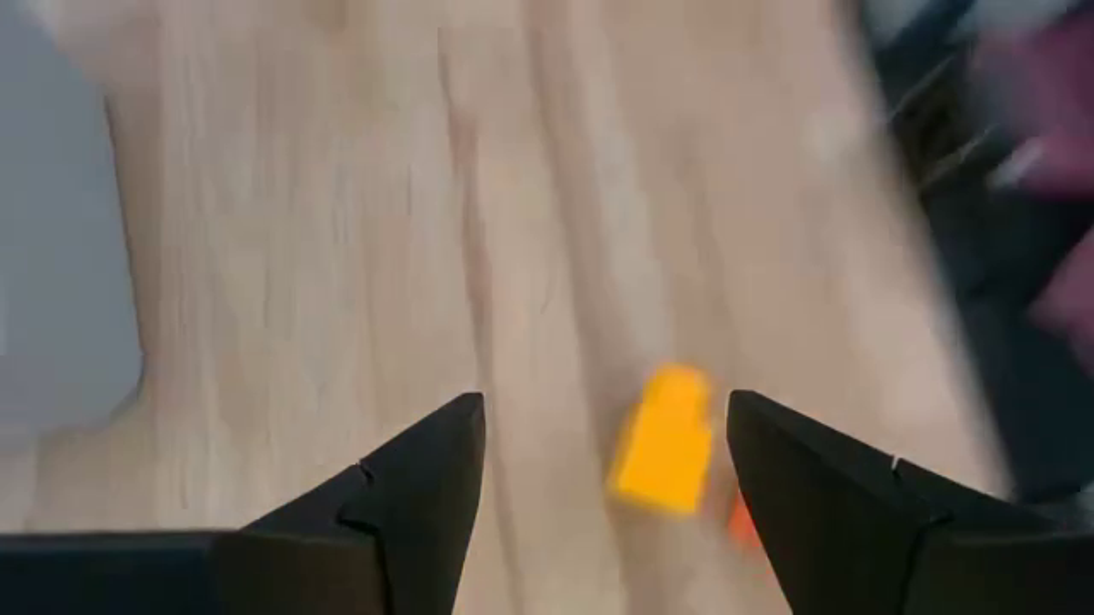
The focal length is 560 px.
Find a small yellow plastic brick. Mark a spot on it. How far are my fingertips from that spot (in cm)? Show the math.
Where the fingertips would meet: at (603, 410), depth ≈ 11.0 cm
Small yellow plastic brick: at (662, 460), depth ≈ 22.2 cm
Forward = object depth - fingertip depth = 22.2 - 11.0 = 11.2 cm
Right of the fingertips ≈ 3.4 cm
Down from the fingertips ≈ 4.0 cm
Straight-line distance = √(forward² + right² + down²) = √(11.2² + 3.4² + 4.0²) = 12.4 cm
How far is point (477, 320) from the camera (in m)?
0.264
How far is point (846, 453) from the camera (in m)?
0.076
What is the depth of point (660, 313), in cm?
27.4
